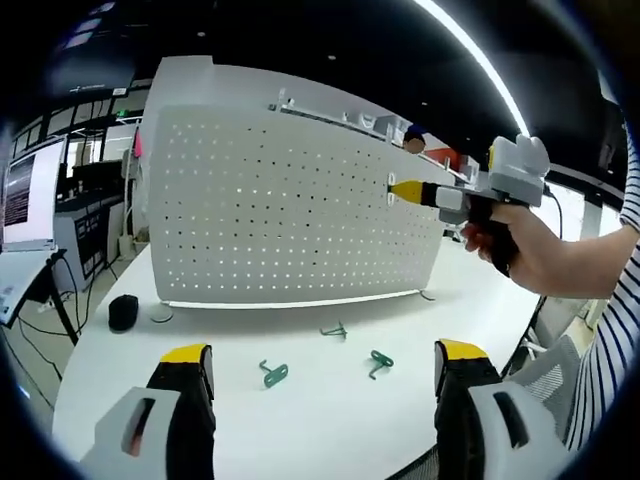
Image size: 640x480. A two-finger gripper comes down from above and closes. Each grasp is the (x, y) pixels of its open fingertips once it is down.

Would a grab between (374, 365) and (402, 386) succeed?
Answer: No

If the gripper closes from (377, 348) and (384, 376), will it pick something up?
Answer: Yes

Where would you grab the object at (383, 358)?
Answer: [[367, 352], [394, 370]]

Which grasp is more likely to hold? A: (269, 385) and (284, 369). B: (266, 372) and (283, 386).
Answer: B

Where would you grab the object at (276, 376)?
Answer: [[252, 373], [301, 380]]

